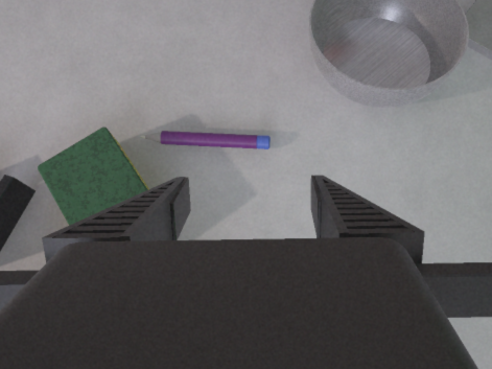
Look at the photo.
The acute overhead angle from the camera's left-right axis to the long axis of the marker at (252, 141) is 5°.
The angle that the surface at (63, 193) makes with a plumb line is 90°.
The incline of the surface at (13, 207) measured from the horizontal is 90°.
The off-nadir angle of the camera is 21°.
